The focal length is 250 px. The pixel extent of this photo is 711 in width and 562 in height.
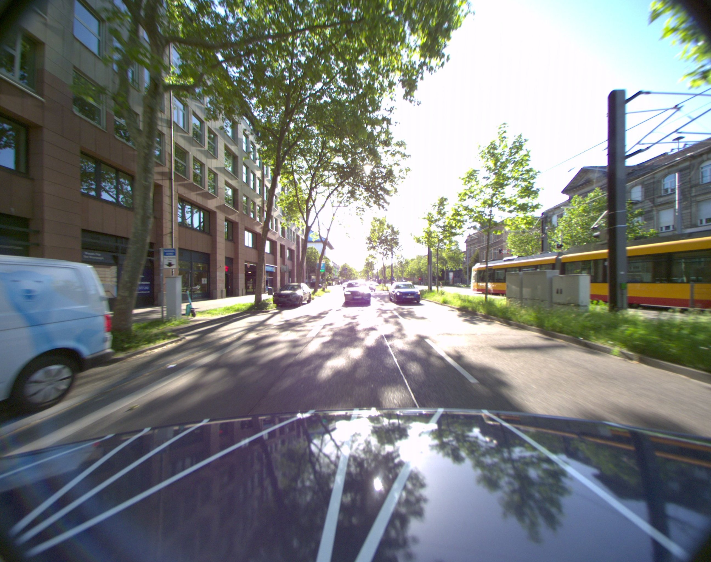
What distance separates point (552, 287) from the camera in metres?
9.81

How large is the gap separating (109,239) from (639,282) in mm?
25595

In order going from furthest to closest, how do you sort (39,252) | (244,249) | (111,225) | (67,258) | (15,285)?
(244,249)
(111,225)
(67,258)
(39,252)
(15,285)

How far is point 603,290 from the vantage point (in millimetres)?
13179

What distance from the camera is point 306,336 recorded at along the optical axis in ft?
25.6

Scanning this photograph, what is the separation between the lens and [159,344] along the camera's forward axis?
6.49 meters

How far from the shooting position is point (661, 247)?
10751mm

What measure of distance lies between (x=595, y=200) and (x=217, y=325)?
4133 centimetres

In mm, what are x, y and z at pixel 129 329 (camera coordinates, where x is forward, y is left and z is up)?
(5756, 5245, -1063)

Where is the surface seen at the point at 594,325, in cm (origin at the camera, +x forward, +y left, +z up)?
(618, -588, -103)

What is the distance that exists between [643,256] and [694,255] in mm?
1885

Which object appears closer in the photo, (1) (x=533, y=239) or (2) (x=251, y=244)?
(2) (x=251, y=244)

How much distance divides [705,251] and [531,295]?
8.19 metres

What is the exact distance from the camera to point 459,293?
55.0 feet

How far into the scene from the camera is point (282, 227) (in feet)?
128

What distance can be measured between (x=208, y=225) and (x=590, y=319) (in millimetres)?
23976

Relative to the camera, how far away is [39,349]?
3101 millimetres

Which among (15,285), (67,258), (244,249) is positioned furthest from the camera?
(244,249)

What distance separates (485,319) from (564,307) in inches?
122

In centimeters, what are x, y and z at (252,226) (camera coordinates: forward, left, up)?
(2747, 1148, 631)

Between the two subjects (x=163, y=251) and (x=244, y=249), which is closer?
(x=163, y=251)

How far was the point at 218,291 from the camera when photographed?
20.9 meters

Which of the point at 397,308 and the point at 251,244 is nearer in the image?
the point at 397,308
